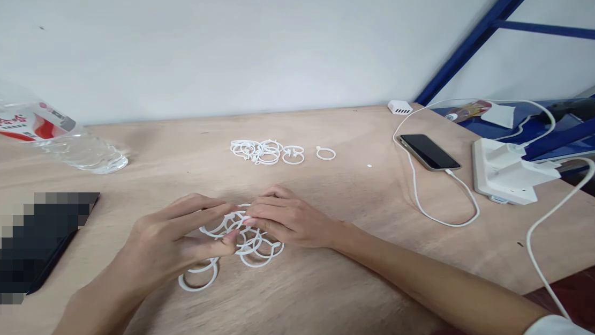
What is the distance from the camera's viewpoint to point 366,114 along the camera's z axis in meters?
0.527

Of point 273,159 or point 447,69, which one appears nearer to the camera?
point 273,159

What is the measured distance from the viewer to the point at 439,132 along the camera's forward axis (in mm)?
480

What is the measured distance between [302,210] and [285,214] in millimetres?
23

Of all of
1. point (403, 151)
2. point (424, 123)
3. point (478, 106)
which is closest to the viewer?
point (403, 151)

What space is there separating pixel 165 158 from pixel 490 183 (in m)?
0.636

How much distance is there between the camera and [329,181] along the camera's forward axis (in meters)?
0.321

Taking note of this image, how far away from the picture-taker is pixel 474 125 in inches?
26.05

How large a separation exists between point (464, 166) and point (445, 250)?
0.852ft

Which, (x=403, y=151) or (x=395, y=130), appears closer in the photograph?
(x=403, y=151)

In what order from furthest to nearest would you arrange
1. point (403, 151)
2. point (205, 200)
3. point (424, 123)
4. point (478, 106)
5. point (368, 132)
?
point (478, 106) > point (424, 123) > point (368, 132) > point (403, 151) > point (205, 200)

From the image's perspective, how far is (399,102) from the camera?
560 millimetres

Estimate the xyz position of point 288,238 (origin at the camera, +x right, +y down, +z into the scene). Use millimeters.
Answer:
(-12, 115, 196)

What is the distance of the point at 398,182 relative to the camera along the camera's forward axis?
0.333 meters

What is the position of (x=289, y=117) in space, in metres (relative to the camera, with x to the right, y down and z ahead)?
(-0.023, -0.190, 0.484)

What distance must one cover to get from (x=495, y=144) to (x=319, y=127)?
398 mm

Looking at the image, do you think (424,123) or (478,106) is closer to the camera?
(424,123)

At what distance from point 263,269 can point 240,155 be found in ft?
0.868

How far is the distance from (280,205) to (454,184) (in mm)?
364

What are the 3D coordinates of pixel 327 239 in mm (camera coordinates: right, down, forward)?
(37, 117, 201)

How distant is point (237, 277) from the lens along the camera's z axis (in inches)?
7.74

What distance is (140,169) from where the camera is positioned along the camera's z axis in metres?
0.320

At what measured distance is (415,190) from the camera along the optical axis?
0.992 feet
